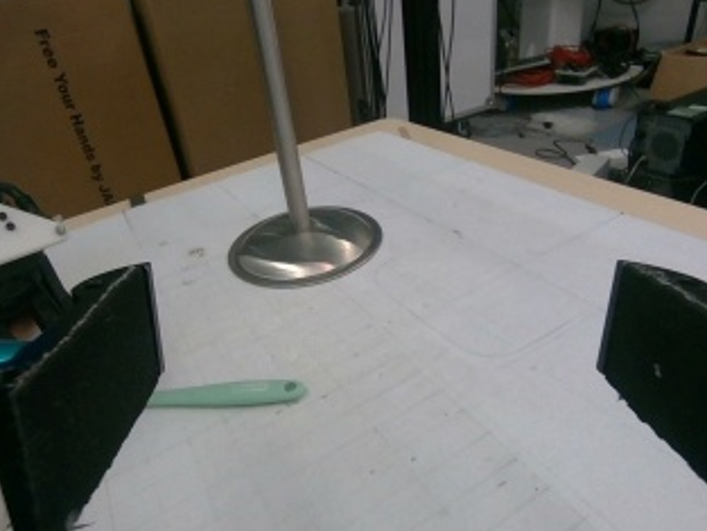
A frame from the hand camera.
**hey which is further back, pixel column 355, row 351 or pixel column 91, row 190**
pixel column 91, row 190

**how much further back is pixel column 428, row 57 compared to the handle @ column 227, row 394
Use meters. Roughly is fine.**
0.98

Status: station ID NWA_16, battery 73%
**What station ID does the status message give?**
NWA_16

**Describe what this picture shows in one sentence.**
Between two dark gripper fingers, a white-covered table holds a shiny metal stand and a mint-green handle, with cardboard and a cluttered work area behind.

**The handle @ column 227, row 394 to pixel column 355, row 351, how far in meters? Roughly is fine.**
0.09

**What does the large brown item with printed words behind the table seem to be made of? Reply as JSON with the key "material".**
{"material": "cardboard"}

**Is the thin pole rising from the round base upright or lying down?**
The pole is standing upright.

